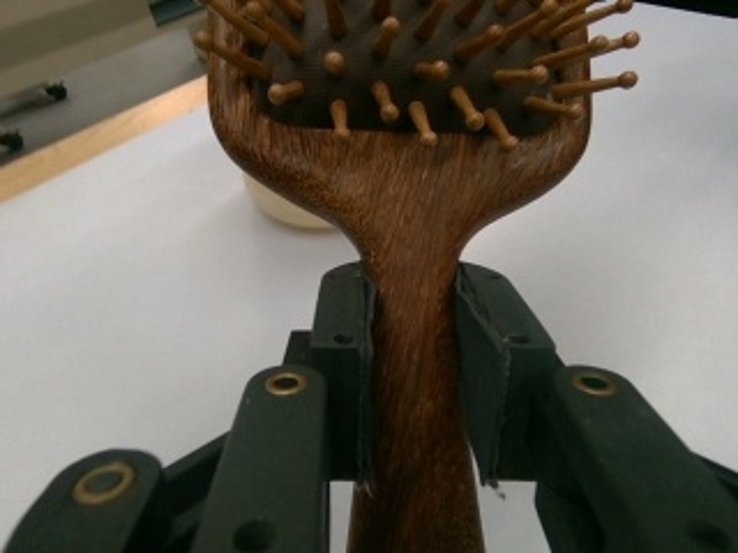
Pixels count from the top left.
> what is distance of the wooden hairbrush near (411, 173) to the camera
Approx. 88 mm
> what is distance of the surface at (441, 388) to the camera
Approx. 87 mm
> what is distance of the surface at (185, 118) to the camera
Approx. 404 mm
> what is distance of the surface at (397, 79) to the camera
Approx. 86 mm
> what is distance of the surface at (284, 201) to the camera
Approx. 278 mm
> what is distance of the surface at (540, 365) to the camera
Approx. 73 mm
